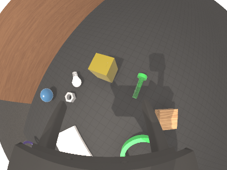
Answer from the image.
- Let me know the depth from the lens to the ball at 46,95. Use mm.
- The depth is 228 millimeters.
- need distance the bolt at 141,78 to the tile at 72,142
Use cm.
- Looks like 24.7 centimeters.
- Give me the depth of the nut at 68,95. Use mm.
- Maybe 248 millimeters.
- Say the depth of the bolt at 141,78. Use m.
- It's roughly 0.215 meters from the lens.
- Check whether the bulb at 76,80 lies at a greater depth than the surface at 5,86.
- no
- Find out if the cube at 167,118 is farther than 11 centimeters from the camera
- yes
